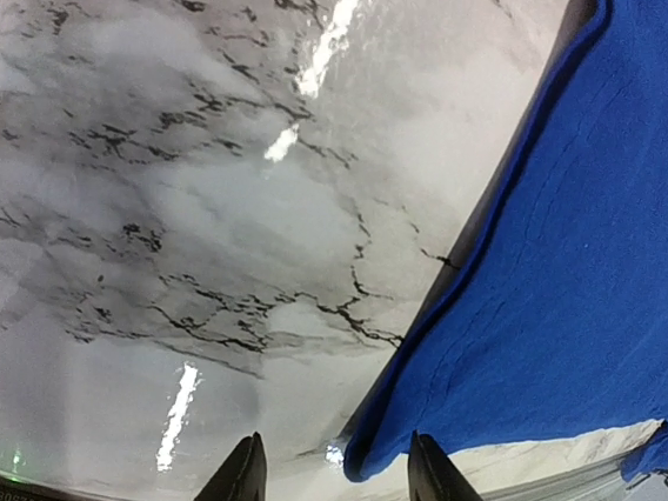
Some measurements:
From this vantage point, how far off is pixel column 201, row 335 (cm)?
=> 8.4 centimeters
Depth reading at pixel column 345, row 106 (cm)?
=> 6.9 centimeters
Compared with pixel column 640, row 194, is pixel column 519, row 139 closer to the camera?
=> yes
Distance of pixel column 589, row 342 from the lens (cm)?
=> 13.2 centimeters
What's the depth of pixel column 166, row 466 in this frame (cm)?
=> 10.2 centimeters
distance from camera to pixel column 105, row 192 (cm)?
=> 6.4 centimeters
